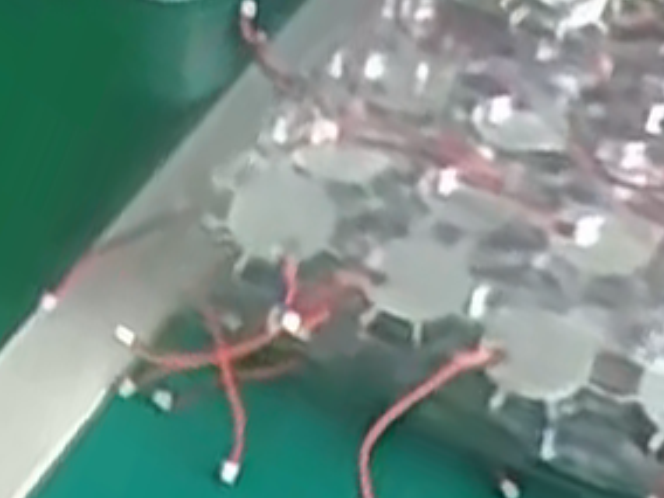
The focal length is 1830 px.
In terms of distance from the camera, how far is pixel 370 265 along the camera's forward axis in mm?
575

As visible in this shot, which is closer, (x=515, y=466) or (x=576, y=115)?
(x=515, y=466)

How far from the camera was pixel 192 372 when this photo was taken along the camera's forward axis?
21.87 inches

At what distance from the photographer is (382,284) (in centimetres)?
55.8

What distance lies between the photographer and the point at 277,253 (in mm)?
574

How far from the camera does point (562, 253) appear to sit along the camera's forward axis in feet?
1.871

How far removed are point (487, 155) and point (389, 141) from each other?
0.107 feet

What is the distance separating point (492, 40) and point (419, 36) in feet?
0.085

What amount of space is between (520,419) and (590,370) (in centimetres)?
2.5

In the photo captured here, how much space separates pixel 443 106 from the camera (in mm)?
621

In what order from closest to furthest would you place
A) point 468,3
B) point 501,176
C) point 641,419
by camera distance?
point 641,419 < point 501,176 < point 468,3

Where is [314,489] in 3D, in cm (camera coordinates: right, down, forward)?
(-0.5, 7.2, 55.0)

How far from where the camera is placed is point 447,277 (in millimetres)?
560

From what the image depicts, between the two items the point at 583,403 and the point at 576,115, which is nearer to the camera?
the point at 583,403

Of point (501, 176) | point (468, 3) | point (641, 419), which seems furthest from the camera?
point (468, 3)

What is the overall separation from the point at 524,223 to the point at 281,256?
7.6 cm

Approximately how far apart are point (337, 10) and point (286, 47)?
25 mm

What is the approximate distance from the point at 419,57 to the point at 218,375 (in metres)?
0.141

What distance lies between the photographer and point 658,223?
58.0cm

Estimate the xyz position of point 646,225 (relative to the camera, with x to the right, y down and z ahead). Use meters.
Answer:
(0.097, -0.007, 0.579)

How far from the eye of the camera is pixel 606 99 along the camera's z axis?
0.622 metres

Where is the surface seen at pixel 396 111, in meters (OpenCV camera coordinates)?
(0.021, -0.046, 0.611)
